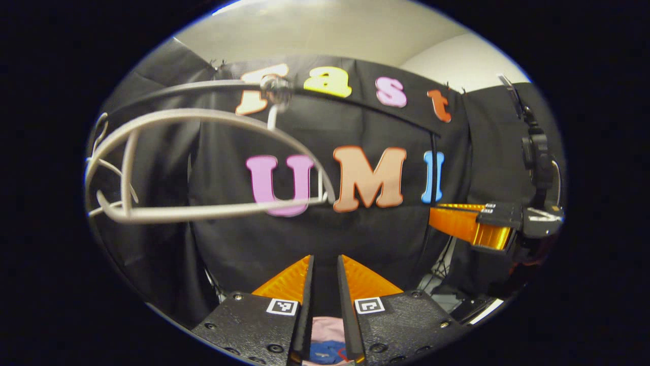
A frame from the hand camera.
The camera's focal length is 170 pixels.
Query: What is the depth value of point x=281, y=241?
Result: 722 millimetres
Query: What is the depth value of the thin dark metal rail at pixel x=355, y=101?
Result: 227 millimetres
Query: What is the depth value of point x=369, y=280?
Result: 107 millimetres
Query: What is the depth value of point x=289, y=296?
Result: 84 millimetres
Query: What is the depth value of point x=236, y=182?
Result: 685 millimetres
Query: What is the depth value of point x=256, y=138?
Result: 689 millimetres
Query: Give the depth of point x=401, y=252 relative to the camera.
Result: 661 millimetres
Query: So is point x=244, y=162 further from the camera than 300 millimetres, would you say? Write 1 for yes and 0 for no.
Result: 1
